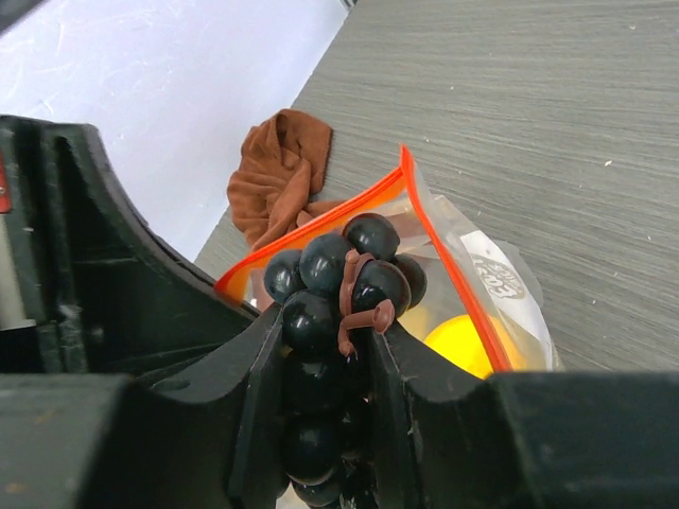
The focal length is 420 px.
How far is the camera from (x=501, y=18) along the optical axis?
1.586ft

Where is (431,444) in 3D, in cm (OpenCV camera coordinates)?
(1.5, 2.8, 6.3)

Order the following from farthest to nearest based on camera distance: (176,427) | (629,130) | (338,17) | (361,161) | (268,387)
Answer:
(338,17)
(361,161)
(629,130)
(268,387)
(176,427)

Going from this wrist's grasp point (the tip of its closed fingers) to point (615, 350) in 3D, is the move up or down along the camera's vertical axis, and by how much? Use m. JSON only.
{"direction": "down", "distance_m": 0.048}

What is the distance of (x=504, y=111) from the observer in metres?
0.43

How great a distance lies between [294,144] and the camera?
1.943 feet

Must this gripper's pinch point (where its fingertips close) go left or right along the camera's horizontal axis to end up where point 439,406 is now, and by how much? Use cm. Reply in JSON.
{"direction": "right", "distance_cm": 1.7}

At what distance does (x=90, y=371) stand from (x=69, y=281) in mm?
28

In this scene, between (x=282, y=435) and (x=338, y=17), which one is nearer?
(x=282, y=435)

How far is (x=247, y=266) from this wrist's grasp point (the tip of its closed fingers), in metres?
0.03

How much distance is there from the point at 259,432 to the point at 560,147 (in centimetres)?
39.7

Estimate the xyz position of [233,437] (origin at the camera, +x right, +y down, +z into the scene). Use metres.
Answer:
(-0.018, 0.033, 0.076)

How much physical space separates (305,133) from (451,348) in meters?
0.41

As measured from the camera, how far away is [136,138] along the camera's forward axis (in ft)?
1.95

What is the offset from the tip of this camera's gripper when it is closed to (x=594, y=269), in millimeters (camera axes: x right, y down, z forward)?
(209, -9, 177)

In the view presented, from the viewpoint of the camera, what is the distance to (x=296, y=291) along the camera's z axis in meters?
0.13

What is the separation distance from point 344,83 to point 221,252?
12.20 inches

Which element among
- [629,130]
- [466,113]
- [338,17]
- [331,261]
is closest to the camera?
[331,261]

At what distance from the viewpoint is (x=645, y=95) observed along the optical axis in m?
0.35

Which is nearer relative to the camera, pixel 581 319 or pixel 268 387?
pixel 268 387

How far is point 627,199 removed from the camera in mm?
332

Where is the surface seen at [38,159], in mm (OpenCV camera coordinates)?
(-71, -24, 99)

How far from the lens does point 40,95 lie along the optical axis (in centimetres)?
50.6

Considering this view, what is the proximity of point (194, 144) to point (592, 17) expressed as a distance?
537mm

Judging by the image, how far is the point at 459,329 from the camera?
28.4 cm

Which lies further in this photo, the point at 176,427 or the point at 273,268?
the point at 273,268

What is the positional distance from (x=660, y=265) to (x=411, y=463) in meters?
0.32
